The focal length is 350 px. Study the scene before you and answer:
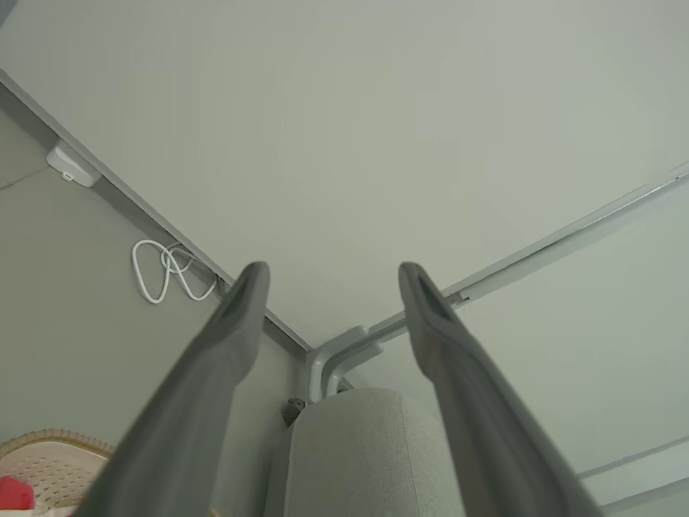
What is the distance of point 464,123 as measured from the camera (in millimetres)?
646

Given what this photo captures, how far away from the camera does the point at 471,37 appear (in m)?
0.57

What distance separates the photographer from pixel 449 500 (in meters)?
0.53

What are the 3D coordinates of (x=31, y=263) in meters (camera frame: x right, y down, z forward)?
(-0.504, 0.009, 0.551)

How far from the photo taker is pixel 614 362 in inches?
39.87

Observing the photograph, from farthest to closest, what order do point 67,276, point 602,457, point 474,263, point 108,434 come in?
point 602,457 > point 474,263 > point 67,276 > point 108,434

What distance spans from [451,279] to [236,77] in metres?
0.63

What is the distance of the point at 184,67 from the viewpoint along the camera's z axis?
0.59 metres

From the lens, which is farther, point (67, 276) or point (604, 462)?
point (604, 462)

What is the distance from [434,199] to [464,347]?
0.69 meters

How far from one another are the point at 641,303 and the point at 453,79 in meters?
0.77

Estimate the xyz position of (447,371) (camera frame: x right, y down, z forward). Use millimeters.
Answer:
(21, 23, 73)

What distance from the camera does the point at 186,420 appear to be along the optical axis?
0.06 metres

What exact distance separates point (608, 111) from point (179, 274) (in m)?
0.94

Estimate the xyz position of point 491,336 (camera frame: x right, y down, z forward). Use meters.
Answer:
(0.400, 0.211, 0.955)

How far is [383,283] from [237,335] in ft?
2.58

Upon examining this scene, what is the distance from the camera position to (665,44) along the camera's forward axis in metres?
0.57

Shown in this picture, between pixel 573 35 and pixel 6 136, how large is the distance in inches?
40.22

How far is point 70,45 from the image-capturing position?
565 millimetres

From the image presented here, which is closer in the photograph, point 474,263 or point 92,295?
point 92,295

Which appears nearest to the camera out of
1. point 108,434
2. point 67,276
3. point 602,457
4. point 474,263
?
point 108,434

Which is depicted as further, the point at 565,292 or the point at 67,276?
the point at 565,292

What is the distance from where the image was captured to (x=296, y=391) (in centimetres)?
95.1
